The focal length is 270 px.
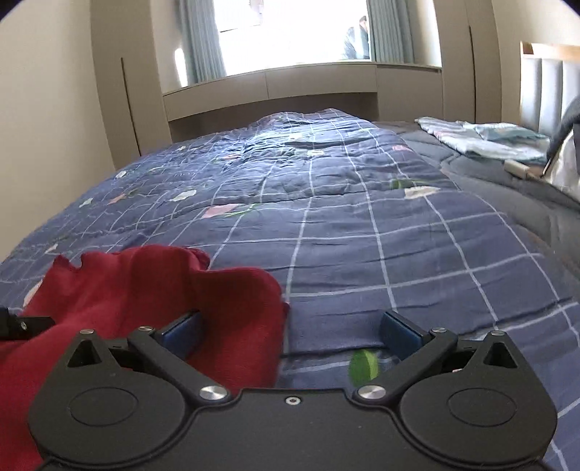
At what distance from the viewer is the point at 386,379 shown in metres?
0.061

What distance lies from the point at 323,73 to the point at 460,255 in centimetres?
159.7

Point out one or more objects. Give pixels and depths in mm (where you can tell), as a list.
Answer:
- folded pale blue cloth [486, 141]: 637 mm
- garment [174, 290]: 145 mm
- grey blanket [508, 180]: 414 mm
- quilt [362, 225]: 250 mm
- padded headboard [551, 86]
- window ledge [283, 83]

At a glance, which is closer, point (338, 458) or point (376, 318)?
point (338, 458)

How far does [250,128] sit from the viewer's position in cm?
106.0

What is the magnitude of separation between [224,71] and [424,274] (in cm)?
214.6

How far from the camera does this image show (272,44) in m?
1.737

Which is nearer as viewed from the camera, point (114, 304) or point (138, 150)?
point (114, 304)

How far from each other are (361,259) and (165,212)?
30.8 centimetres

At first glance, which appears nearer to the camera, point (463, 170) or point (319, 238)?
point (319, 238)

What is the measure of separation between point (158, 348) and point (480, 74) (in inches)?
84.53

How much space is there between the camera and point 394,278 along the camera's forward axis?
0.181 m

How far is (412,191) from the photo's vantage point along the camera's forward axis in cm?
30.0

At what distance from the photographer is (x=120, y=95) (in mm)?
1374

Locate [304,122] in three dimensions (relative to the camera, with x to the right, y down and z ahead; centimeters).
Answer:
(3.7, -45.0, 89.3)

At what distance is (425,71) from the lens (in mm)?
1305

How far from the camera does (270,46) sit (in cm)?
174.9

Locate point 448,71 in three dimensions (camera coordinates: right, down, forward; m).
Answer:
(1.011, -1.162, 1.271)
